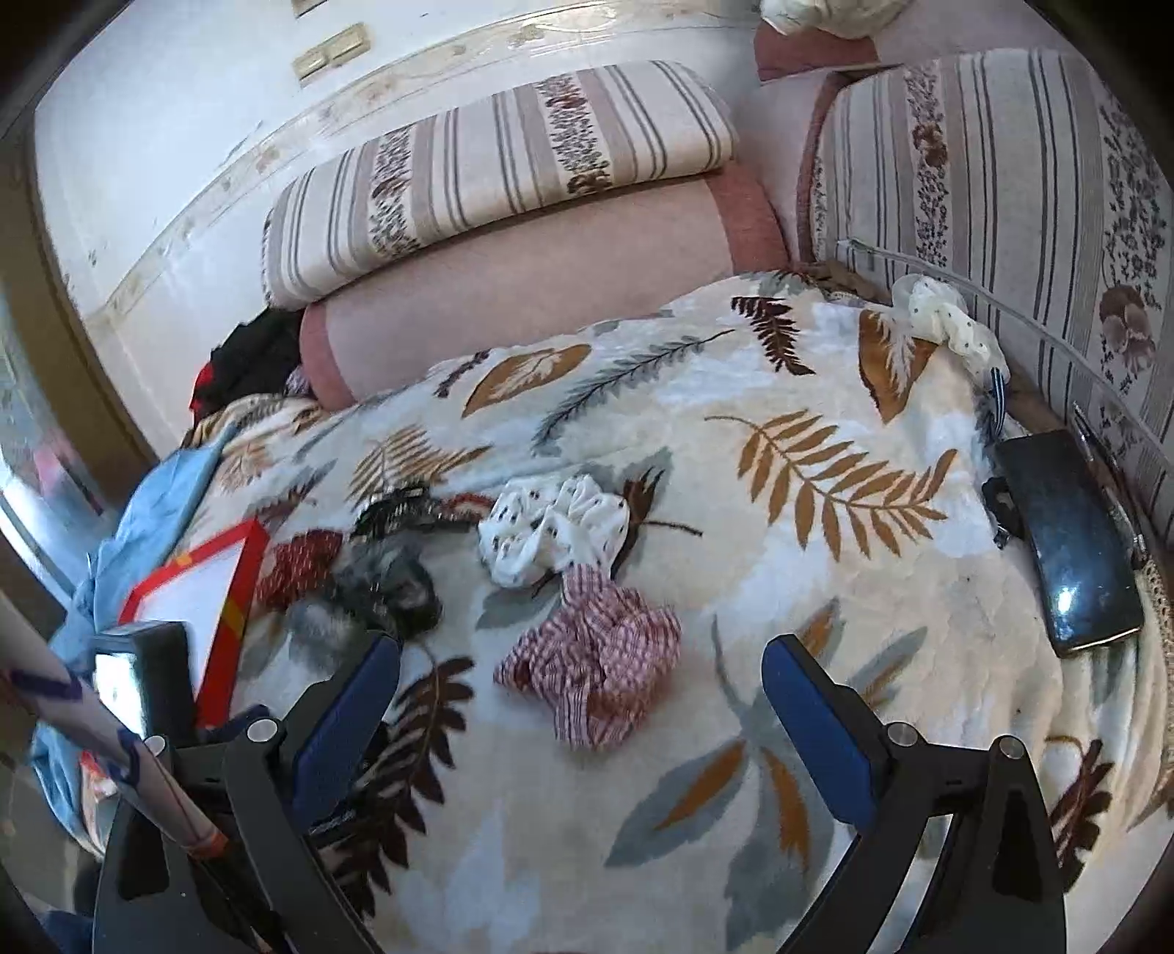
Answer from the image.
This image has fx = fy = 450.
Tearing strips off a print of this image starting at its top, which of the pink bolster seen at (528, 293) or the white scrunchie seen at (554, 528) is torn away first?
The pink bolster
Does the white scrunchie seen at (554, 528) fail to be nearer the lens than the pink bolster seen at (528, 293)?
No
